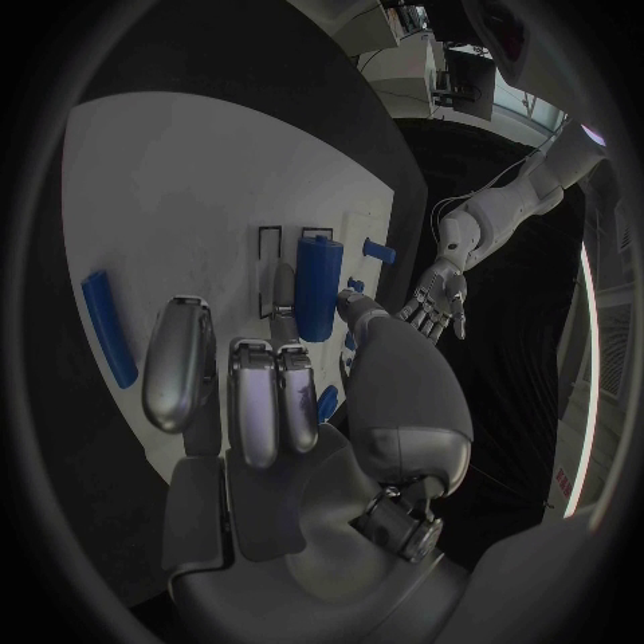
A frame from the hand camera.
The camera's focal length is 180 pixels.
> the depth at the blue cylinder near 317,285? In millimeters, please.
Around 127 mm.
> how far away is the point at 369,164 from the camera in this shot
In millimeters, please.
Around 199 mm.
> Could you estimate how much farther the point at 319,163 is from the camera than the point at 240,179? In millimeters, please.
Around 43 mm.
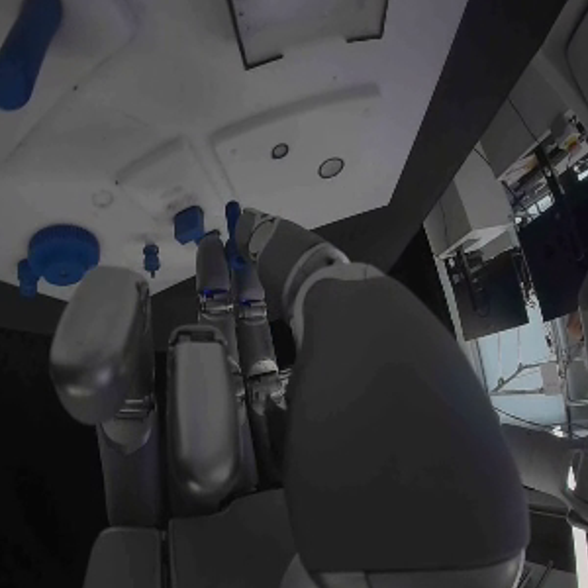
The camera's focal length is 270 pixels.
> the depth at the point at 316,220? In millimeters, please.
Around 286 mm.
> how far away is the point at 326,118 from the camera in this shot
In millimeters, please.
Around 159 mm.
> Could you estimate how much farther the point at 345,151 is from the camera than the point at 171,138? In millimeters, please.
Around 57 mm.
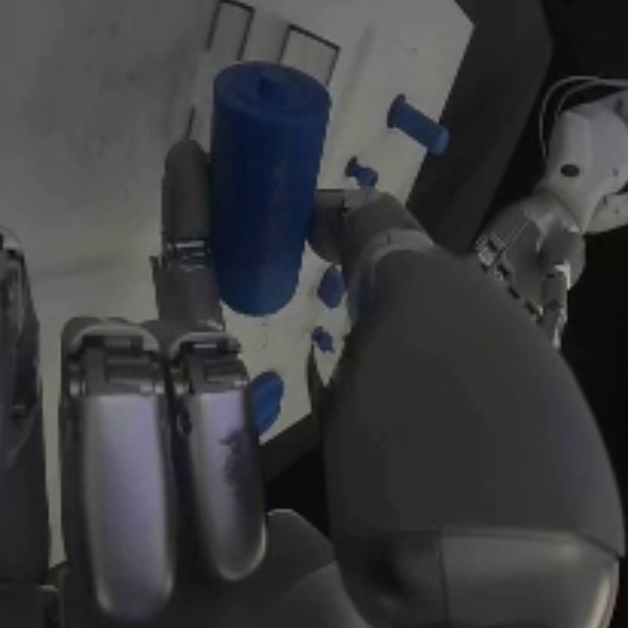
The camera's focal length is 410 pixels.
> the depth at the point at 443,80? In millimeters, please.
Around 318 mm.
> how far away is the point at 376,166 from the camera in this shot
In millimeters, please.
Around 295 mm.
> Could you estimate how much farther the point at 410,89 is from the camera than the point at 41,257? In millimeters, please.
Around 141 mm.
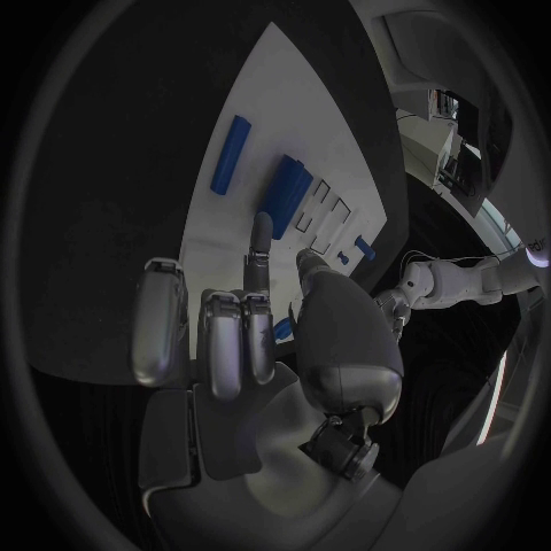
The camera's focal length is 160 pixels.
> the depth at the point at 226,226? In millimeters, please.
Around 147 mm.
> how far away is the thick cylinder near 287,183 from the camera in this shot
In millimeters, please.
Around 120 mm.
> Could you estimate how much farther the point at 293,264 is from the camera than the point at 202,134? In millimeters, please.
Around 136 mm.
